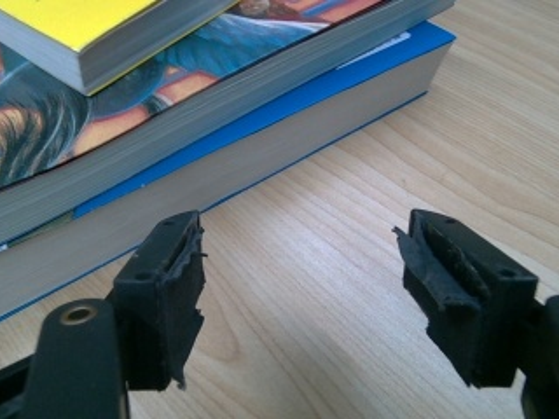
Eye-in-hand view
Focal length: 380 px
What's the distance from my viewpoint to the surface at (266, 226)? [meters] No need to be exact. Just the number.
0.15
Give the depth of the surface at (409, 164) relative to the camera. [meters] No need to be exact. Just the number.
0.18
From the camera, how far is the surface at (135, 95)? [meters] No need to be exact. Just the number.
0.12
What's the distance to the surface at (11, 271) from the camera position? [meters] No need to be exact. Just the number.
0.12
